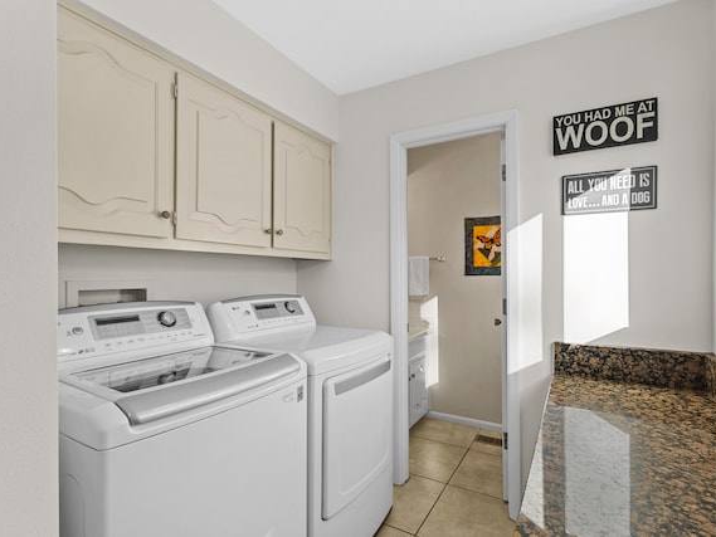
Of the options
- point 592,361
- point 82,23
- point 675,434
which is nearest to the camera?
point 675,434

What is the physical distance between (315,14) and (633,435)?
6.31 feet

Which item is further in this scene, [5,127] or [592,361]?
[592,361]

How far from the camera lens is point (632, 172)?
1.59 metres

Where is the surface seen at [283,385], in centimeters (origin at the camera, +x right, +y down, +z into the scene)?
(-25, 40, 129)

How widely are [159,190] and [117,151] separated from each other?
0.19 m

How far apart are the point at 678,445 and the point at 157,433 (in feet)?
4.08

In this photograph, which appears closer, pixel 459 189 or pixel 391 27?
pixel 391 27

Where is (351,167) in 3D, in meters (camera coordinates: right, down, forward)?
(-0.04, -0.63, 2.38)

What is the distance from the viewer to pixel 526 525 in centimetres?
59

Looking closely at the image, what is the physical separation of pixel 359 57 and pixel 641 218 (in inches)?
61.5

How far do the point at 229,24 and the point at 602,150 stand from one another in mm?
1738

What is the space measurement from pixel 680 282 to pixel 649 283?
0.10 meters

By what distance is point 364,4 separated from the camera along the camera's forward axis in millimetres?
1595

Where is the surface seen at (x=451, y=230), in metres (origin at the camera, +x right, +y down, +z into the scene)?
(0.79, -0.32, 3.17)

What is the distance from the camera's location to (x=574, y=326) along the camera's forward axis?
170 cm

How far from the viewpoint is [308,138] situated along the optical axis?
88.3 inches

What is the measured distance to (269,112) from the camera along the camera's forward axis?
196 centimetres

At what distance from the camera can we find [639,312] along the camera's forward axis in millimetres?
1579

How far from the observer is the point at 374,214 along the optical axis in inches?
89.9

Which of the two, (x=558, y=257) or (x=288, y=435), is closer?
(x=288, y=435)

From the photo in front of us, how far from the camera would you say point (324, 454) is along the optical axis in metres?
1.48

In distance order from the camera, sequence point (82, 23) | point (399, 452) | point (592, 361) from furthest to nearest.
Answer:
point (399, 452), point (592, 361), point (82, 23)
